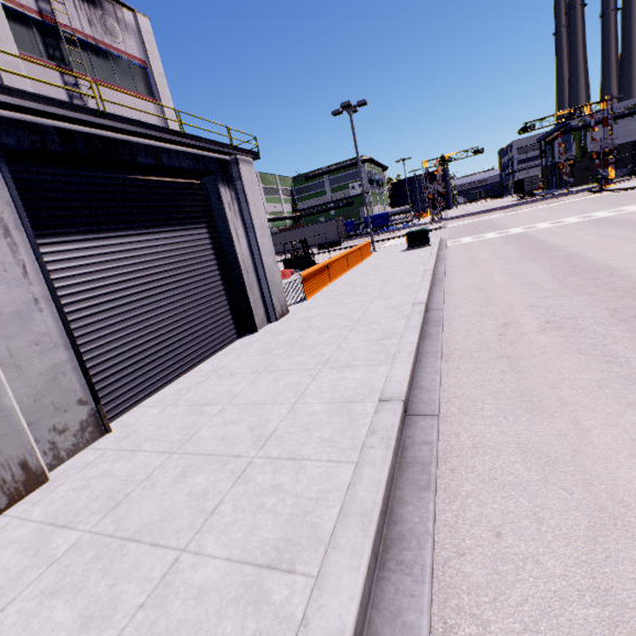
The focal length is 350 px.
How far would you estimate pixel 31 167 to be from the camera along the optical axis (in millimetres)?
5310

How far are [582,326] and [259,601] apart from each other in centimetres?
669

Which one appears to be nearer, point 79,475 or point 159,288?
point 79,475

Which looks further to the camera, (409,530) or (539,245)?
(539,245)

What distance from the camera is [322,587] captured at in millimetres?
2385

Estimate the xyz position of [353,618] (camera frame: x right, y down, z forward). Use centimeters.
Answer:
(22, 187, 216)

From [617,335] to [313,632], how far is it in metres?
6.24

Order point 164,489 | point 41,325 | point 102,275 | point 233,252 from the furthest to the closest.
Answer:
point 233,252 > point 102,275 > point 41,325 > point 164,489

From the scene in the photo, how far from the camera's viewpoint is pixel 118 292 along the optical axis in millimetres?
6366

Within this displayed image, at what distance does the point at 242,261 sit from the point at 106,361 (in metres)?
4.76

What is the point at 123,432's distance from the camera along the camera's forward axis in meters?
5.44

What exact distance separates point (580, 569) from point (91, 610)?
11.7 feet

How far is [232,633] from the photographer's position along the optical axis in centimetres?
222

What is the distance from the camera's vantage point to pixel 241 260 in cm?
977

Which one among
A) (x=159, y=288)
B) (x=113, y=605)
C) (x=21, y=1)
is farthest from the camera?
(x=21, y=1)

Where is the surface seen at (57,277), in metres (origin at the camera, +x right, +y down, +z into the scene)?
(-4.11, -0.63, 5.39)

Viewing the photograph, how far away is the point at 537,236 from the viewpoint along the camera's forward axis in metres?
18.1

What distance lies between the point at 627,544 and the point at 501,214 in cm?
4393

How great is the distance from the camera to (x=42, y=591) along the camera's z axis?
9.24 ft

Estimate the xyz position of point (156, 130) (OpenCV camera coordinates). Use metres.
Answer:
(-6.48, -7.50, 13.95)

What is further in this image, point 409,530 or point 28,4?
point 28,4

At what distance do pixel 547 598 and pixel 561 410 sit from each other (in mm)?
2406

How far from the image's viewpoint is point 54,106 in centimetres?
1021
